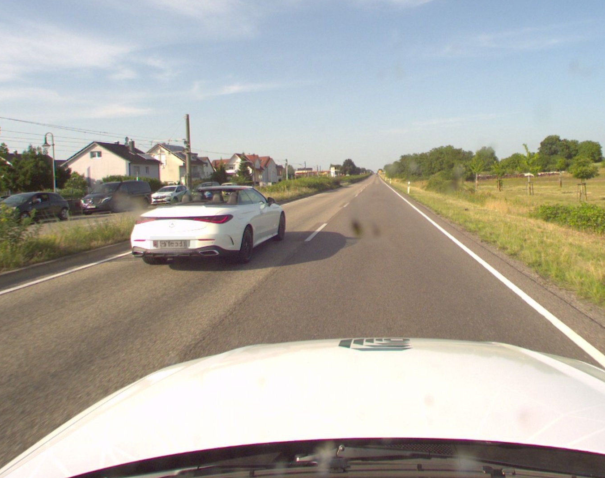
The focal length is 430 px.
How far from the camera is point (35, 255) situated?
28.4 ft

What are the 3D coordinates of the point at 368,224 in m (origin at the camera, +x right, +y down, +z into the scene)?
(2.20, -0.47, 14.09)

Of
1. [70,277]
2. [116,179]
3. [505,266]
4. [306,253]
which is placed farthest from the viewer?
[116,179]

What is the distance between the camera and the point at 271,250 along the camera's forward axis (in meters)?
9.63

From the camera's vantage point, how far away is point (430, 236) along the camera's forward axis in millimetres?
10827

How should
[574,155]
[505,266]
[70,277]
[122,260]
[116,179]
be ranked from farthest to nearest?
[116,179]
[574,155]
[70,277]
[505,266]
[122,260]

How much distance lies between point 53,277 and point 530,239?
9642 millimetres

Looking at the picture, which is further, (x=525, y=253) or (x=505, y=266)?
(x=525, y=253)

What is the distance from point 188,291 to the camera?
6522mm

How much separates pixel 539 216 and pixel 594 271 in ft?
38.1

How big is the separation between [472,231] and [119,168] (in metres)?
74.3

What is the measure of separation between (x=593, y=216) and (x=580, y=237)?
3104mm

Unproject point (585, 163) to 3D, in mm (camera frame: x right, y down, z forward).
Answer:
(21427, -5459, 29595)

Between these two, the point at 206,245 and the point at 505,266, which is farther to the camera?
the point at 505,266

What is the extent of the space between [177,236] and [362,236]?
5.90 metres

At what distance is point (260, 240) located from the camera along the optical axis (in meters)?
9.22

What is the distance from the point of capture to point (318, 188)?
43.9m

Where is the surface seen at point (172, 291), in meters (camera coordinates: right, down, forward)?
(-1.73, 0.67, 6.48)

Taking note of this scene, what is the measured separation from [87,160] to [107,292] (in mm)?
78950

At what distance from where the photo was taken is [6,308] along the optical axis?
615 centimetres

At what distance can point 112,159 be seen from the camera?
76.6 metres

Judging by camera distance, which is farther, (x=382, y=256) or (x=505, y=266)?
(x=382, y=256)

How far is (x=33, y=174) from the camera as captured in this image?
2126 inches
